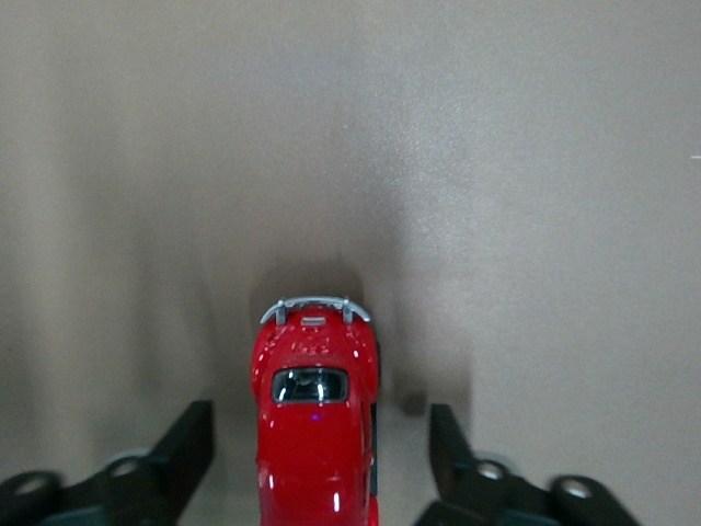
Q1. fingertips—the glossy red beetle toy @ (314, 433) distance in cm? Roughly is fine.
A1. 4

